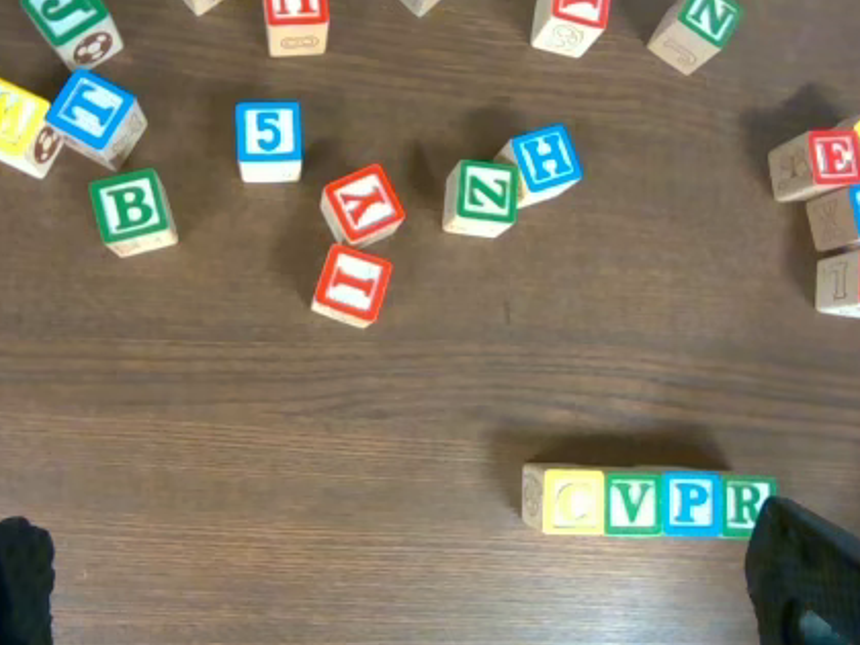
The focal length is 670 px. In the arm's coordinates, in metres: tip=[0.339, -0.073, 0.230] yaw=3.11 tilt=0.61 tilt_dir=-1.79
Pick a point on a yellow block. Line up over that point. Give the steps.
Yellow block: pixel (7, 111)
Where the gripper would land: (313, 453)
Gap right in the image ~ -0.143 m
Gap up in the image ~ 0.154 m
Image right, in the arm's axes = (cos(yaw), sin(yaw)) = (cos(3.11), sin(3.11)) = (-1.000, 0.032)
Image up, in the arm's axes = (-sin(yaw), cos(yaw)) = (-0.032, -1.000)
Move = gap right * image right + gap up * image up = -0.143 * (-1.000, 0.032) + 0.154 * (-0.032, -1.000) = (0.138, -0.159) m
Target = tip + move = (0.339, -0.073) + (0.138, -0.159) = (0.477, -0.232) m
Distance to move = sqrt(0.138**2 + (-0.159)**2) = 0.211 m
Lined up to begin with (within 0.02 m)? 0.211 >= 0.02, so no
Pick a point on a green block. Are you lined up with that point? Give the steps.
Green block: pixel (635, 490)
Where the gripper would land: (313, 453)
Gap right in the image ~ 0.154 m
Gap up in the image ~ -0.015 m
Image right, in the arm's axes = (cos(yaw), sin(yaw)) = (cos(3.11), sin(3.11)) = (-1.000, 0.032)
Image up, in the arm's axes = (-sin(yaw), cos(yaw)) = (-0.032, -1.000)
Move = gap right * image right + gap up * image up = 0.154 * (-1.000, 0.032) + (-0.015) * (-0.032, -1.000) = (-0.154, 0.020) m
Target = tip + move = (0.339, -0.073) + (-0.154, 0.020) = (0.185, -0.053) m
Distance to move = sqrt((-0.154)**2 + 0.020**2) = 0.155 m
Lined up (within 0.02 m)? 0.155 >= 0.02, so no
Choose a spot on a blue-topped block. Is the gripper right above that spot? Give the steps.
Blue-topped block: pixel (695, 488)
Where the gripper would land: (313, 453)
Gap right in the image ~ 0.186 m
Gap up in the image ~ -0.015 m
Image right, in the arm's axes = (cos(yaw), sin(yaw)) = (cos(3.11), sin(3.11)) = (-1.000, 0.032)
Image up, in the arm's axes = (-sin(yaw), cos(yaw)) = (-0.032, -1.000)
Move = gap right * image right + gap up * image up = 0.186 * (-1.000, 0.032) + (-0.015) * (-0.032, -1.000) = (-0.186, 0.021) m
Target = tip + move = (0.339, -0.073) + (-0.186, 0.021) = (0.153, -0.052) m
Distance to move = sqrt((-0.186)**2 + 0.021**2) = 0.187 m
Lined up (within 0.02 m)? 0.187 >= 0.02, so no
